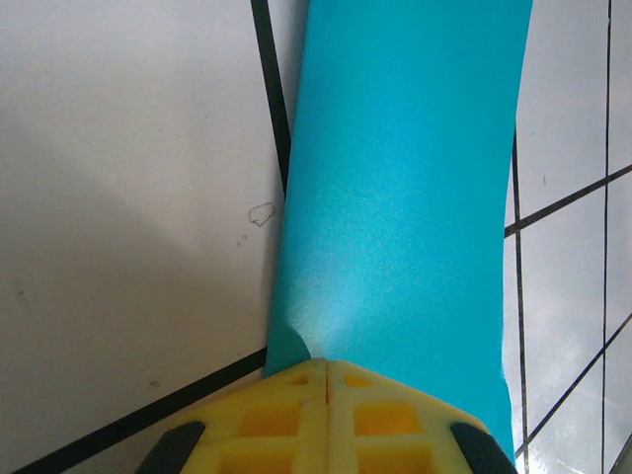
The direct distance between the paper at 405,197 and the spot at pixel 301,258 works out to 37 millimetres.
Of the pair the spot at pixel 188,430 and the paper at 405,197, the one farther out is the paper at 405,197.
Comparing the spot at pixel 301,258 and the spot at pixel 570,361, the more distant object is the spot at pixel 570,361.
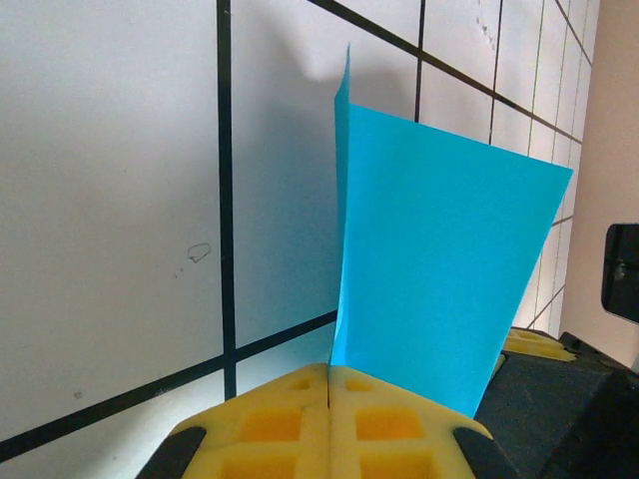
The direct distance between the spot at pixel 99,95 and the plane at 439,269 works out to 89 millimetres.
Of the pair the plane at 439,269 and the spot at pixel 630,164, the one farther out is the spot at pixel 630,164.
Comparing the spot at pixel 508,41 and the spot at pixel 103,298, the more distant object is the spot at pixel 508,41.
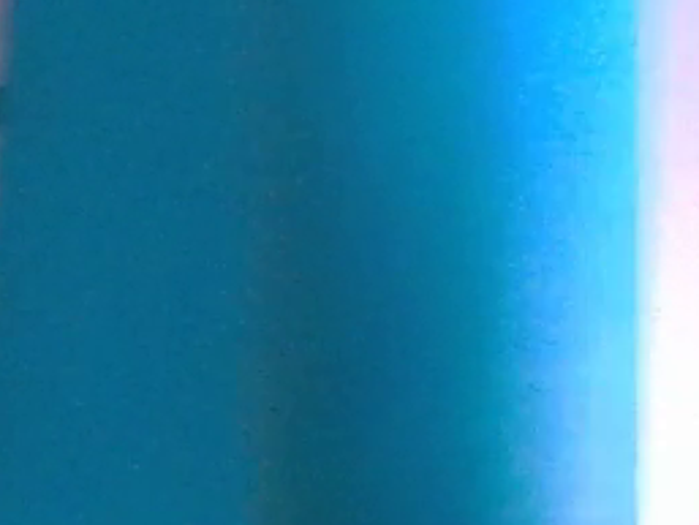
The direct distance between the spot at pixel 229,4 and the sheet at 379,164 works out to 75 millimetres.
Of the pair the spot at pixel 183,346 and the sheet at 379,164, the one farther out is the spot at pixel 183,346.
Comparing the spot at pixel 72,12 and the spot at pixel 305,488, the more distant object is the spot at pixel 72,12.
